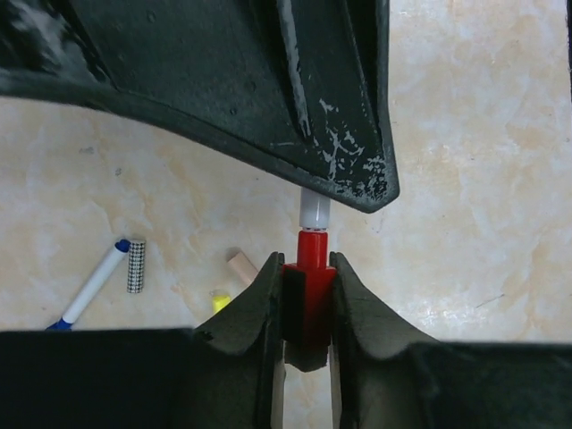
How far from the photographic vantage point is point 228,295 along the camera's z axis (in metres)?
0.267

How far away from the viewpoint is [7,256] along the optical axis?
0.282 meters

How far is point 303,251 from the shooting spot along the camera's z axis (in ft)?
0.371

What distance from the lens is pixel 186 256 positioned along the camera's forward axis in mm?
266

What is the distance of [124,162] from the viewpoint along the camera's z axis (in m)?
0.262

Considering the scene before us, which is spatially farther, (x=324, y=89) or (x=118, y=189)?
(x=118, y=189)

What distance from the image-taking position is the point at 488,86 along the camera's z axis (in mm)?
228

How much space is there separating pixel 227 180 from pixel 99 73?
0.636 feet

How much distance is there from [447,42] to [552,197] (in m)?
0.118

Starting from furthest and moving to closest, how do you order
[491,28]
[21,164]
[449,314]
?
[21,164] → [449,314] → [491,28]

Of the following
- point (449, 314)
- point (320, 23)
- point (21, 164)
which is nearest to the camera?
point (320, 23)

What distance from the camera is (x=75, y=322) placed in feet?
0.928

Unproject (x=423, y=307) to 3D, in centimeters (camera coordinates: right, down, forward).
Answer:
(9.2, 6.2, 25.2)

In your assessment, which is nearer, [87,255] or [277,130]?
[277,130]

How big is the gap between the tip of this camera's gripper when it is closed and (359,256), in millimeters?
111

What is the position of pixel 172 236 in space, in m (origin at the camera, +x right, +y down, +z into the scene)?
(-0.076, 0.015, 0.266)

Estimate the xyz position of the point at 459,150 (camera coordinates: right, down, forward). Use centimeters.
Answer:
(10.9, -4.0, 23.6)

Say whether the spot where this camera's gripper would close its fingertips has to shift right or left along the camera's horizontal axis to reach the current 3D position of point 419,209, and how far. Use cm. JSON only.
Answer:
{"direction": "right", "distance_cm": 7.7}

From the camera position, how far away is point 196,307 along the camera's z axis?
0.271 metres

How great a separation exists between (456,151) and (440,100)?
33 millimetres

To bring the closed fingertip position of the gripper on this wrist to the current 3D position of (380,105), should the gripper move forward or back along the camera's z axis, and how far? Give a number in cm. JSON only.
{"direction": "back", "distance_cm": 5.4}

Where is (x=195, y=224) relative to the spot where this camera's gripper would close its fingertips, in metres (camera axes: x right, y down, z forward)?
(-0.069, -0.012, 0.114)

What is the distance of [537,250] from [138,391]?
27.0cm

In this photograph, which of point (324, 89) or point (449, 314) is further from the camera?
point (449, 314)

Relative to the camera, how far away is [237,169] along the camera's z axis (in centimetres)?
25.4

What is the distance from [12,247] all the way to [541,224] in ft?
1.176

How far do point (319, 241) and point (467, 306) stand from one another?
0.603 ft
